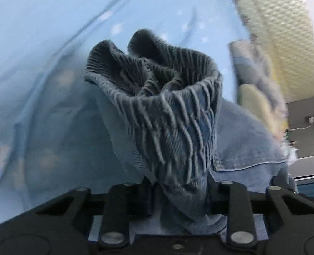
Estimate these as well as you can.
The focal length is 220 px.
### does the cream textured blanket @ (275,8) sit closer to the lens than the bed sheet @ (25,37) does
no

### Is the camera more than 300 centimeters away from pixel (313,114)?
no

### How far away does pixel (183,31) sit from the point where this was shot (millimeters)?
Close to 586 millimeters.

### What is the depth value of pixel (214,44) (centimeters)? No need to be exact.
I'd say 76 centimeters.

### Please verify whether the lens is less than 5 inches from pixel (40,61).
no

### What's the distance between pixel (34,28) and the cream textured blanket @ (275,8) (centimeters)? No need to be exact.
The distance is about 156 centimeters.

